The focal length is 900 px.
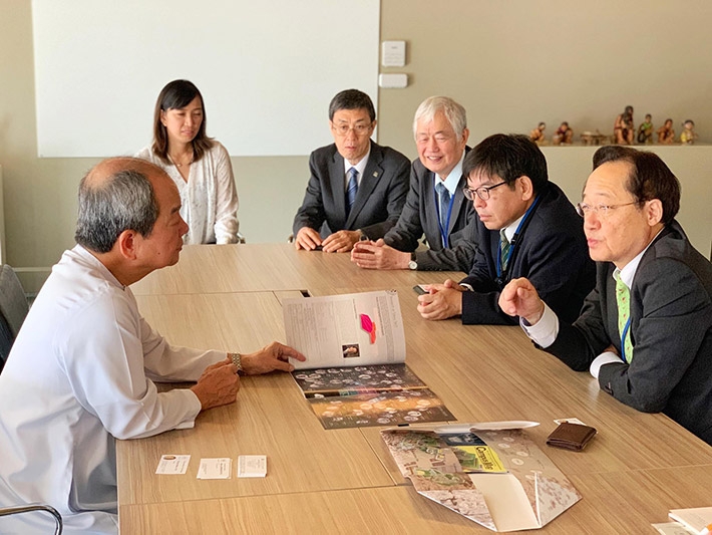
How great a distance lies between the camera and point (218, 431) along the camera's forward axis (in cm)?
208

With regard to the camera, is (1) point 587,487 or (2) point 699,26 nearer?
(1) point 587,487

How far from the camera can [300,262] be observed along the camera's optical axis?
158 inches

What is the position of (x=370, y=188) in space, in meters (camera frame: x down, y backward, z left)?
(-0.43, -4.89, -0.08)

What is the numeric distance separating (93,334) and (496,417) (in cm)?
97

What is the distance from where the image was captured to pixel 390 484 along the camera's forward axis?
1811mm

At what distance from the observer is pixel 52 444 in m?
2.09

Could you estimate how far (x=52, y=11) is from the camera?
5.81 m

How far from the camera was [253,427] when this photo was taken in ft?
6.91

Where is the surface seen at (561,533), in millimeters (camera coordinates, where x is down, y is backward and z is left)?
(486, -1646, -375)

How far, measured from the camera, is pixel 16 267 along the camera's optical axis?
617 cm

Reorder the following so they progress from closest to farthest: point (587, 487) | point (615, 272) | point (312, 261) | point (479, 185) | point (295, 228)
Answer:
1. point (587, 487)
2. point (615, 272)
3. point (479, 185)
4. point (312, 261)
5. point (295, 228)

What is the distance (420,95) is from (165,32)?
1800mm

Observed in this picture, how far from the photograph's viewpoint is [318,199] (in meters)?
5.04

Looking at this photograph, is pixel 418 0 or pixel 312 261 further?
pixel 418 0

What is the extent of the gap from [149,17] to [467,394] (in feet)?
14.5

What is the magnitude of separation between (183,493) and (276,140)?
475cm

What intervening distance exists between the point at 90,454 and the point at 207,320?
95 cm

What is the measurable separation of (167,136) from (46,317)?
3.00m

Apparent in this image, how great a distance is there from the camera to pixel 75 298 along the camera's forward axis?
2.04 metres

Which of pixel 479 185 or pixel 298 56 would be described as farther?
pixel 298 56

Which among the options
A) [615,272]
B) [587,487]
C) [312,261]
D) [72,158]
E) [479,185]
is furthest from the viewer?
[72,158]

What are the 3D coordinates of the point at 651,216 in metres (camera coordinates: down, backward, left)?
(-0.13, -2.35, -0.77)
